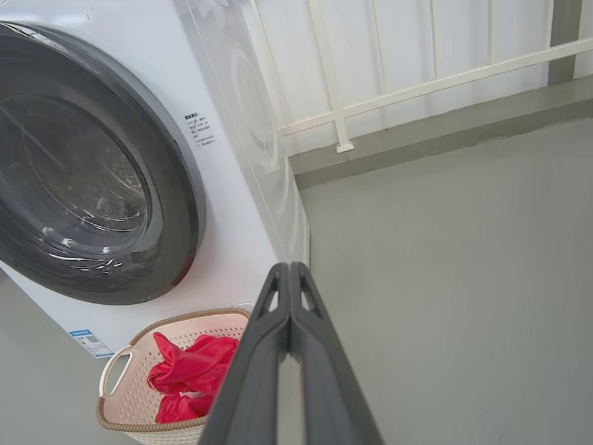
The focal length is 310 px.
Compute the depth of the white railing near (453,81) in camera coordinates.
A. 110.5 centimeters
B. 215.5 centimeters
A.

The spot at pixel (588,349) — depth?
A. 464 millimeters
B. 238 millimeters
A.

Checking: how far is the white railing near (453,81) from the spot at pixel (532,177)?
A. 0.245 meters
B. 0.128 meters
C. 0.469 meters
C.

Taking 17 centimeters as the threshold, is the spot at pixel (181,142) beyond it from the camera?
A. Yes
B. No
A.

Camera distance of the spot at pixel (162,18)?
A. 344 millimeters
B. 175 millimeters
A.

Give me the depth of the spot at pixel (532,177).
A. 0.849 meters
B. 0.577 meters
A.

